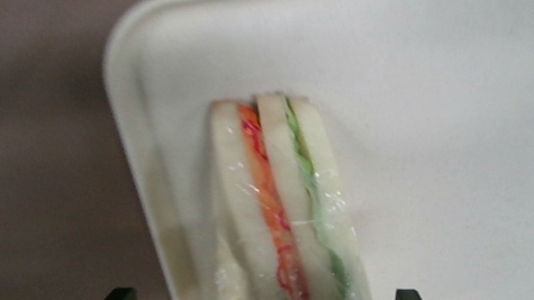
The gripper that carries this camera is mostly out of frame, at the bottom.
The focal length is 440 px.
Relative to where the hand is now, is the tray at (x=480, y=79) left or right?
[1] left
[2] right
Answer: 2
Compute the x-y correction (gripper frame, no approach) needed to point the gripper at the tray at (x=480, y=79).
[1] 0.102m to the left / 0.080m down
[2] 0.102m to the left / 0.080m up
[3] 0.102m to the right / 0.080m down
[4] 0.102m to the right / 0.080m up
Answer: 4
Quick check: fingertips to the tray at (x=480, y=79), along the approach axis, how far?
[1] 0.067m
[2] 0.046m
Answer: 1
